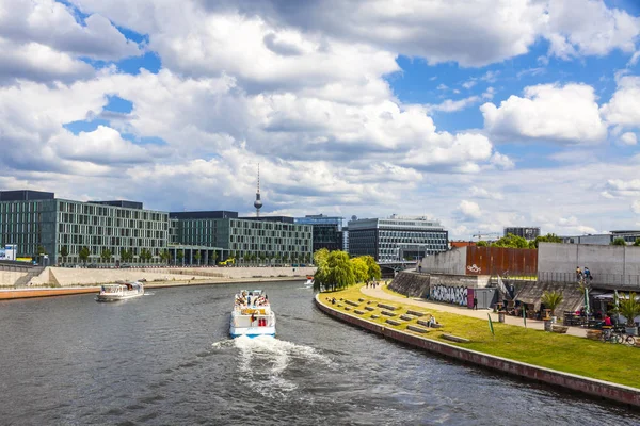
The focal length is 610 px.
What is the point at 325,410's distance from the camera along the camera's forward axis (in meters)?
37.7

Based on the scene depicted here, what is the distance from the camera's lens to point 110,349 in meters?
59.1

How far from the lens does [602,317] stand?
59.6 meters

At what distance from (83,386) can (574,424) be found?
32.8m

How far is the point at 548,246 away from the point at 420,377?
3356cm

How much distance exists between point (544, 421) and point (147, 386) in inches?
1054

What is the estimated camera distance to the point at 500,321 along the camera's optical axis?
61406 millimetres

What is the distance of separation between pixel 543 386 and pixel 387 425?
46.7 feet

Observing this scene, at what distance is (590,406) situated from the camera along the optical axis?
124ft

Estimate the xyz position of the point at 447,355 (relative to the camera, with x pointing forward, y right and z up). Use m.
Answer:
(54.00, 11.21, -12.53)

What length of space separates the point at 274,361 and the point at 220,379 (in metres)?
7.37

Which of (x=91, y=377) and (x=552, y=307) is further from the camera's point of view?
(x=552, y=307)

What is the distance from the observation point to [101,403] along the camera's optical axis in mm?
39688

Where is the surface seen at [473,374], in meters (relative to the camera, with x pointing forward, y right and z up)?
(47.41, 11.82, -12.48)

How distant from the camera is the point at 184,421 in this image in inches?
1410

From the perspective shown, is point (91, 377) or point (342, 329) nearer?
point (91, 377)

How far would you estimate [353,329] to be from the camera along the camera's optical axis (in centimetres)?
7381

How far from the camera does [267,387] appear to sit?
43.2 metres

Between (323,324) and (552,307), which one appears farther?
(323,324)

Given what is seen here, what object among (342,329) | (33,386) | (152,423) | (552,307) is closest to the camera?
(152,423)

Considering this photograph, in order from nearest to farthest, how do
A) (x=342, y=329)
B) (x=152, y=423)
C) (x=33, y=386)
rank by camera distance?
(x=152, y=423) → (x=33, y=386) → (x=342, y=329)

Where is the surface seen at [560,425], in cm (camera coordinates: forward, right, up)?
(3503, 1373, -1214)

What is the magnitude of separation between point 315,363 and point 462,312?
27062 mm
